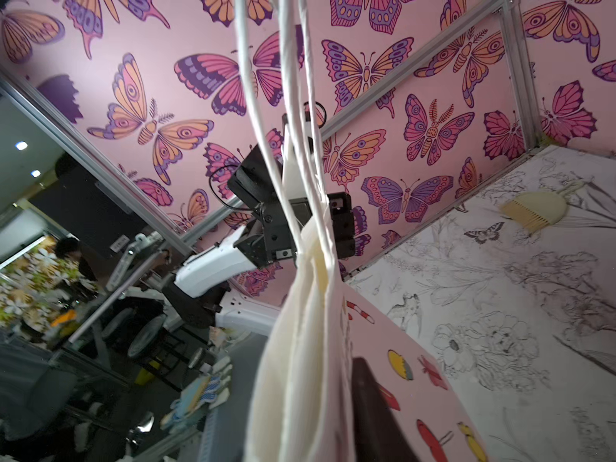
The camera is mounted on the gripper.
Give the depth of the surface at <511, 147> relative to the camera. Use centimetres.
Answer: 76.2 cm
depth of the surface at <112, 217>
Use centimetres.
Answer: 81.1 cm
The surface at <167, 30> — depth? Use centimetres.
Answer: 58.1 cm
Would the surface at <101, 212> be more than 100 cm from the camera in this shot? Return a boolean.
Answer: false
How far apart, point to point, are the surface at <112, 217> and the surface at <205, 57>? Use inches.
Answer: 20.5 in
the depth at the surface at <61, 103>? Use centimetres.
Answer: 62.1 cm
